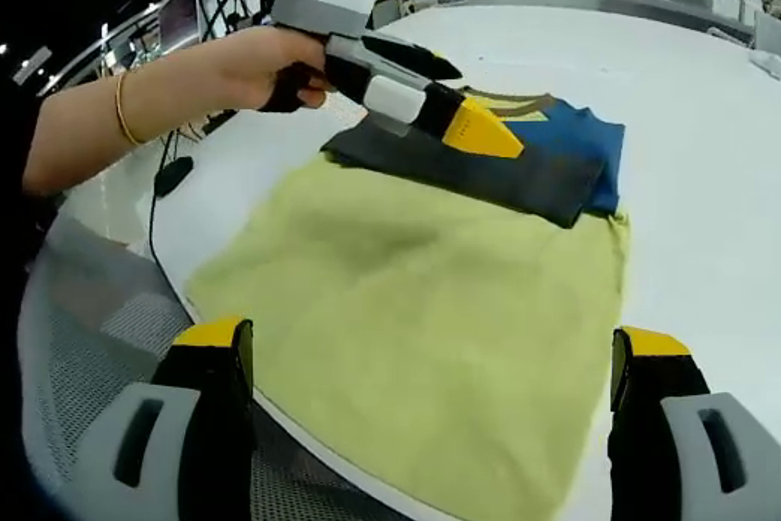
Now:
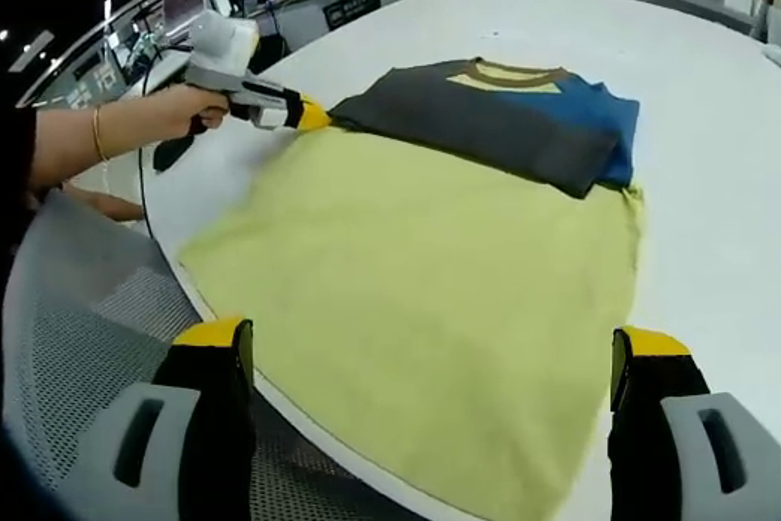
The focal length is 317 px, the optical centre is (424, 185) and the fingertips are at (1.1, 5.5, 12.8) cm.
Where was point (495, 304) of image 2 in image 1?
[487, 329]
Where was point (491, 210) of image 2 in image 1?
[480, 241]
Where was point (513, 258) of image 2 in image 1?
[503, 286]
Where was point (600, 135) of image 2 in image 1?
[586, 162]
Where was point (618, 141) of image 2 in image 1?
[604, 167]
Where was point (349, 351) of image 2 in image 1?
[348, 374]
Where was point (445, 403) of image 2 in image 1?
[441, 419]
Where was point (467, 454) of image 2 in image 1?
[464, 464]
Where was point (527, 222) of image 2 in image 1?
[515, 251]
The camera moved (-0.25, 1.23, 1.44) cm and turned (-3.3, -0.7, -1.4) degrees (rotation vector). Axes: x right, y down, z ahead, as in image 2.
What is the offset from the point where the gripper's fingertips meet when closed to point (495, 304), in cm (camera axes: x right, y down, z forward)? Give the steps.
Match in image 1: (487, 329)
Lens distortion: small
Without the rotation = (487, 329) rotated by (3.3, 0.7, 1.4) degrees = (486, 309)
Disparity in x = 486 - 495 = -9 px, too small to triangulate
Estimated depth ≈ 17.6 cm
Right of the camera ≈ 4.3 cm
Down from the camera ≈ 7.1 cm
Offset = (right, down, depth) - fingertips = (4.3, 7.1, 17.6) - (1.1, 5.5, 12.8) = (3.2, 1.6, 4.8) cm
Between the fingers? no
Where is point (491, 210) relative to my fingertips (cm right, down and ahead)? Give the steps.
Match in image 1: (480, 241)
Lens distortion: too large to triangulate
Estimated depth ≈ 22.9 cm
Right of the camera = (x - centre x) * depth / focal length = (491 - 424) * 22.9 / 317 = 4.8 cm
Down from the camera = (y - centre y) * depth / focal length = (210 - 185) * 22.9 / 317 = 1.8 cm
Offset = (right, down, depth) - fingertips = (4.8, 1.8, 22.9) - (1.1, 5.5, 12.8) = (3.7, -3.7, 10.1) cm
Between the fingers? no
